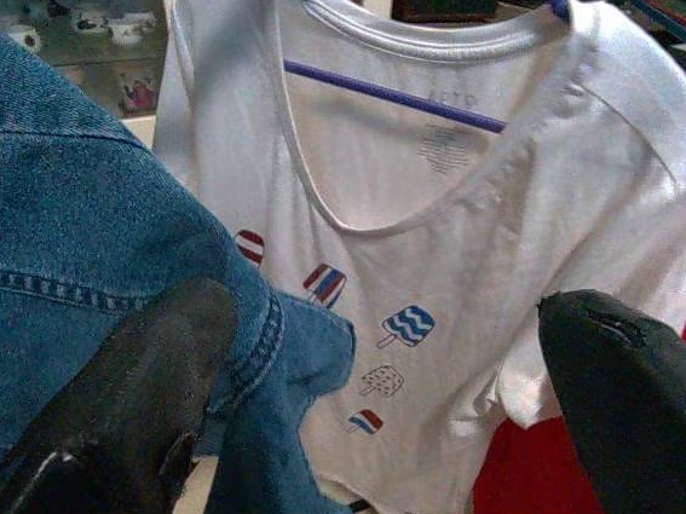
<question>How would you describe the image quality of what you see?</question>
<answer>The image is somewhat grainy, though the main items are still easy to make out.</answer>
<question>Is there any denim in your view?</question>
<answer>Yes, there is a blue denim garment on the left.</answer>
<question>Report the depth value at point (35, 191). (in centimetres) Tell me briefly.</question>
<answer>14.8 cm.</answer>
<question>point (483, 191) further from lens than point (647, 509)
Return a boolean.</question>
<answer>true</answer>
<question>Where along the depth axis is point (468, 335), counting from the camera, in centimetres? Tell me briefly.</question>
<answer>It's roughly 37.3 cm from the lens.</answer>
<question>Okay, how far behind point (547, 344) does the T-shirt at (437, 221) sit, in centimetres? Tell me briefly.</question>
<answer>It's 24.4 cm deeper.</answer>
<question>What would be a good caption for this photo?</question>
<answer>A white popsicle-print shirt hangs beside a blue denim garment, with two dark gripper fingers in front.</answer>
